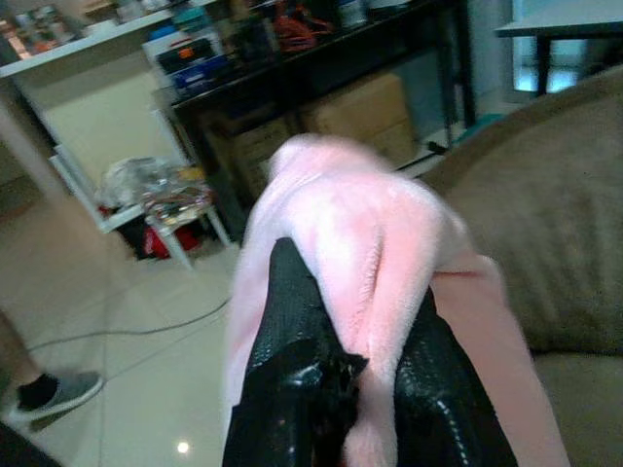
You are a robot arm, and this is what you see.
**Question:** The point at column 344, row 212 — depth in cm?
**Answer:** Roughly 6.9cm

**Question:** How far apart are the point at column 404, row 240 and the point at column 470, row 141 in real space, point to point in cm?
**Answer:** Roughly 56.4cm

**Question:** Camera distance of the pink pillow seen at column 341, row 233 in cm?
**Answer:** Roughly 6.6cm

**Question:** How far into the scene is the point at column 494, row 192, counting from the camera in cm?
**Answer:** Roughly 51.7cm

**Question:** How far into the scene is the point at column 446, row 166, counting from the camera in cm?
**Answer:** Roughly 56.4cm

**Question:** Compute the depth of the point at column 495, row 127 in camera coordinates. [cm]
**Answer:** Roughly 55.8cm

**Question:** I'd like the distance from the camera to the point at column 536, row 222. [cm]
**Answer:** Roughly 51.2cm

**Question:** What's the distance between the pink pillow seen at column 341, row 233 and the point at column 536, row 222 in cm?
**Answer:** Roughly 53.1cm

